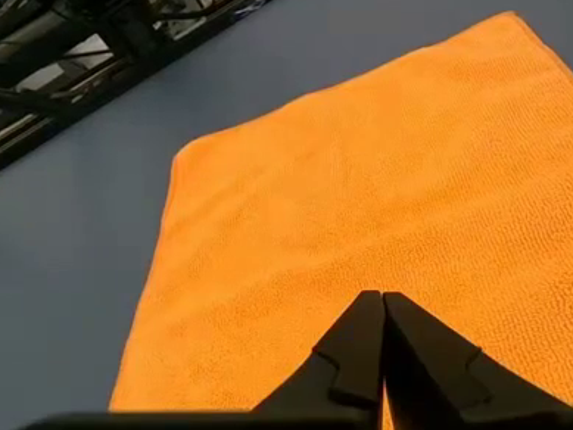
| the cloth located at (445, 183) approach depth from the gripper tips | 7 inches |
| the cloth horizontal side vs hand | right |
